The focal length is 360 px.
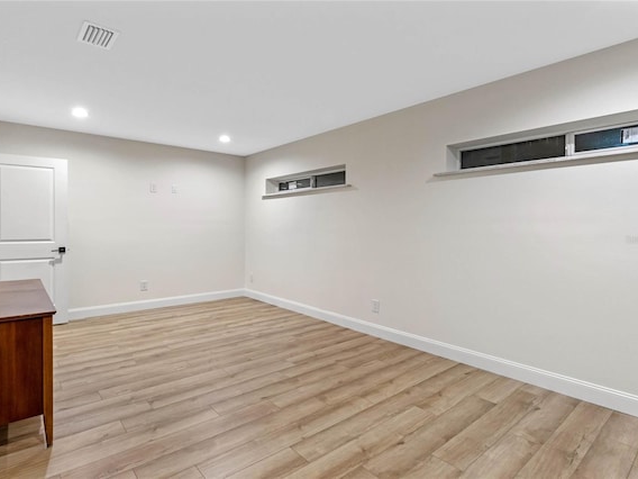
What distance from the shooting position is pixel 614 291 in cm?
246

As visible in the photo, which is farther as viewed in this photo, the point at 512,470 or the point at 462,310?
the point at 462,310

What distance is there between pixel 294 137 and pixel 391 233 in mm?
1959

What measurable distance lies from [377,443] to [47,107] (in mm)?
4132

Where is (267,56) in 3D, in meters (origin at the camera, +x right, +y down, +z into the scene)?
(-0.36, -1.28, 2.53)

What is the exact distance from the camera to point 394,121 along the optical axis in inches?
147

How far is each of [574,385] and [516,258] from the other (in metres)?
0.95

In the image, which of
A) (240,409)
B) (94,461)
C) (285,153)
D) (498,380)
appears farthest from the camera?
(285,153)

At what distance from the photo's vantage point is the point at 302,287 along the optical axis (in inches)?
194

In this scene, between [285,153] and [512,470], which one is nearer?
[512,470]

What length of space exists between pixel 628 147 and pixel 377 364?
7.68 ft

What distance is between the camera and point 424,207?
3.50m

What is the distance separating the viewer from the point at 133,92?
315 centimetres

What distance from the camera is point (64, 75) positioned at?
9.12 ft

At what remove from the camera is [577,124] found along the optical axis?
2626 millimetres

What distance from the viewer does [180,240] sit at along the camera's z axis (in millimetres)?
5286

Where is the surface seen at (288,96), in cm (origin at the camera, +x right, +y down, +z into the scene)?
(-28, -130, 329)

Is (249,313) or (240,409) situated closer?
(240,409)

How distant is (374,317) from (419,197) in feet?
4.51

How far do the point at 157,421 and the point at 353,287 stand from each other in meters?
2.53

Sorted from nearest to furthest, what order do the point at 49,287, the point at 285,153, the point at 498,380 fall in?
the point at 498,380, the point at 49,287, the point at 285,153

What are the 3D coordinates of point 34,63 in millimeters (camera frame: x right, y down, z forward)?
(-2081, -1284, 2575)

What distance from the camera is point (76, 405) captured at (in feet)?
7.53
